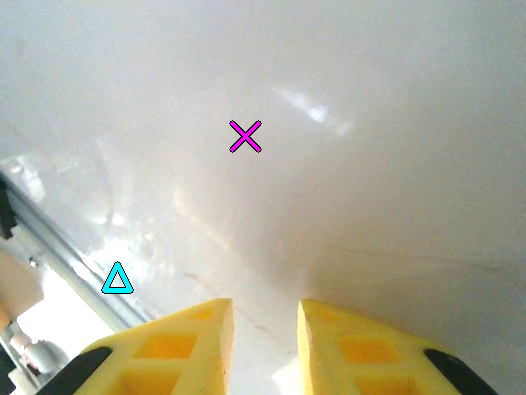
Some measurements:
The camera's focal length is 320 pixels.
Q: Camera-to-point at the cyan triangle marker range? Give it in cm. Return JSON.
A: {"estimate_cm": 18.0}
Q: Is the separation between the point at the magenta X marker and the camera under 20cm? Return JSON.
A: {"estimate": true}
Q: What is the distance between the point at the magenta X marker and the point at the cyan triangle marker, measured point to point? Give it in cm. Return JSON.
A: {"estimate_cm": 14.1}
